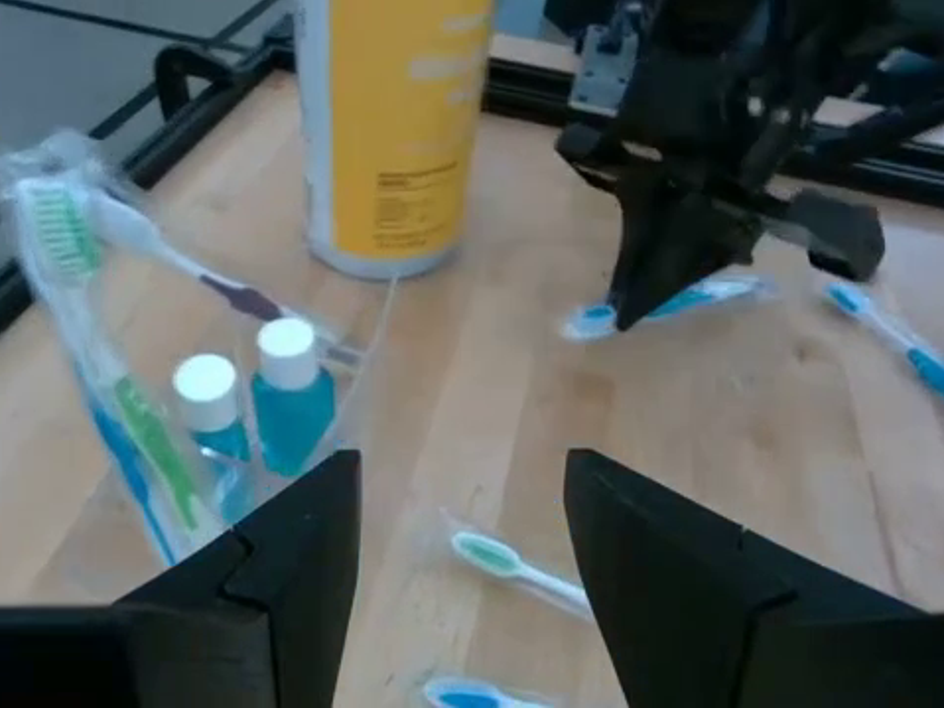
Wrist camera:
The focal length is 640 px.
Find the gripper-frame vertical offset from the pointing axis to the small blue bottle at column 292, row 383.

Down by 4.0 cm

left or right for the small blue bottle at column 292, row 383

Left

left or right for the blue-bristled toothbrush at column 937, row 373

Right

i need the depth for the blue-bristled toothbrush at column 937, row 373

37.7 cm

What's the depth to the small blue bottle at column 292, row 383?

25.3 cm

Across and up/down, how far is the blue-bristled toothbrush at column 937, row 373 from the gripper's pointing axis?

Right by 30.9 cm; down by 8.1 cm

